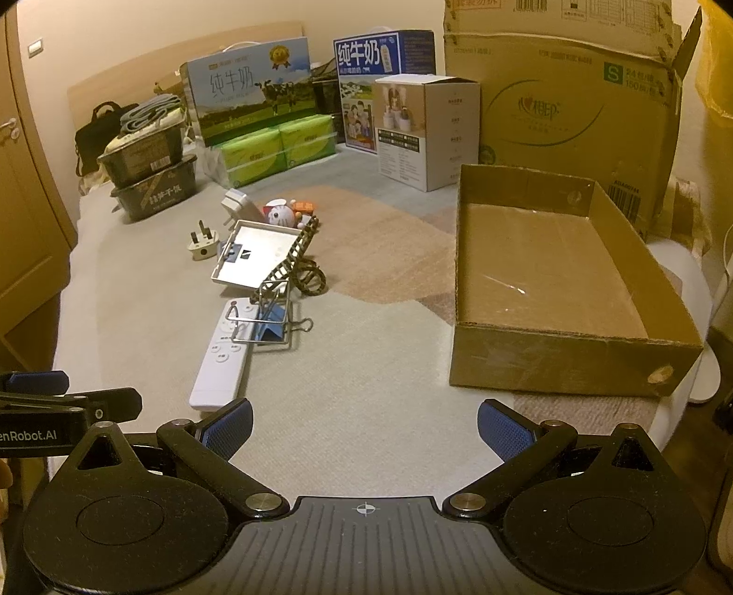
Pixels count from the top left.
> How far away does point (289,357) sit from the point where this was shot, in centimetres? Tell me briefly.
The estimated depth of point (289,357) from the camera is 29.7 centimetres.
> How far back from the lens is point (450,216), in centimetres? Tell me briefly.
The camera is separated from point (450,216) by 47.3 centimetres.
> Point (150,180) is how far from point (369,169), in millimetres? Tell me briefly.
The estimated distance from point (150,180) to point (369,169) is 449 millimetres.
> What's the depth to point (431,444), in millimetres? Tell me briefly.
Point (431,444) sits 224 millimetres from the camera.
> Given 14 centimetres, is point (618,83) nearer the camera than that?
no
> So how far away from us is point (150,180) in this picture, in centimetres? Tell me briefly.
The z-distance from the camera to point (150,180) is 58.3 centimetres.
